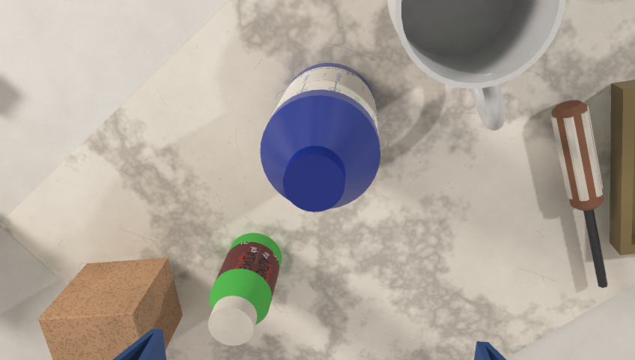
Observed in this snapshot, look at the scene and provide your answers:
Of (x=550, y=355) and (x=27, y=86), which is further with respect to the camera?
(x=550, y=355)

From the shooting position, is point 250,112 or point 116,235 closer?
point 250,112

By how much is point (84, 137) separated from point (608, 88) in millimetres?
377

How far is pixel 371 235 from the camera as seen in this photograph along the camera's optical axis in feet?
1.419

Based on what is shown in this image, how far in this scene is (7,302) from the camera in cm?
48.4

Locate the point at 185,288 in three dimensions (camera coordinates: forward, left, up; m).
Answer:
(0.463, 0.110, -0.090)

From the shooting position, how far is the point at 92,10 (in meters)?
0.385

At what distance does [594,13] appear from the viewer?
361 mm

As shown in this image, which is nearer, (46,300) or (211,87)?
(211,87)

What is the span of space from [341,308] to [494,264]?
127 mm

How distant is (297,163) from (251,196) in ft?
0.553

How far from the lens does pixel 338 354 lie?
47.7 cm

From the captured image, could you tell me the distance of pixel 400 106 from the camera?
39.3 centimetres

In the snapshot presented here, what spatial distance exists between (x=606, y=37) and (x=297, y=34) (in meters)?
0.204

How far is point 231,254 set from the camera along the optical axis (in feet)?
1.364

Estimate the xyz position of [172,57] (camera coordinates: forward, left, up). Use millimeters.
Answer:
(392, 102, 86)

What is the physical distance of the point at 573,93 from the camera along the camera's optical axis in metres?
0.381
